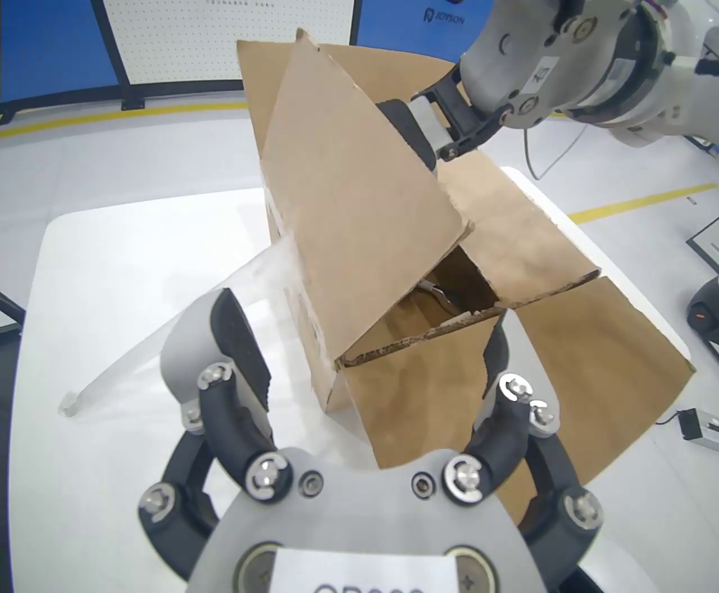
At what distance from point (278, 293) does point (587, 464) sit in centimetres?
35.9

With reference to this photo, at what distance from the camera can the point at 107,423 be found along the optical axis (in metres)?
0.26

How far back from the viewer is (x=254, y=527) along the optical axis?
2.01 inches

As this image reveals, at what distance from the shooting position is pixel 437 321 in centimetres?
39.1

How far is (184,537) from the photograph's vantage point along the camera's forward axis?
0.06 meters

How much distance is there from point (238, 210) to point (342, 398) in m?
0.36

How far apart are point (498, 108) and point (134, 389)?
40.7cm

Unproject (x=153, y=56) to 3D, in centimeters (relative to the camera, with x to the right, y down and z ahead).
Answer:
(-125.6, -141.7, 144.4)

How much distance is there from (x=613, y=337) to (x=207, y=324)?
11.68 inches

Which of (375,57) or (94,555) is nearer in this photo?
(94,555)

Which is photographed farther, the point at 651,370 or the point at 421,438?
the point at 651,370

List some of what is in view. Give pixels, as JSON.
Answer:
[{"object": "clear strip", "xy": [113, 377]}]

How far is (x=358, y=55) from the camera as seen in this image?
0.30m

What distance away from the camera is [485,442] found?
70mm

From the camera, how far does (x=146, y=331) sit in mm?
317

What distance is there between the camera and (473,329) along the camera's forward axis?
20.7 cm

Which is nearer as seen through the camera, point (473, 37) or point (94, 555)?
point (94, 555)

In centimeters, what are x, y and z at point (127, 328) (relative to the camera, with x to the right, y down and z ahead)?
(-29.1, 3.8, 31.4)
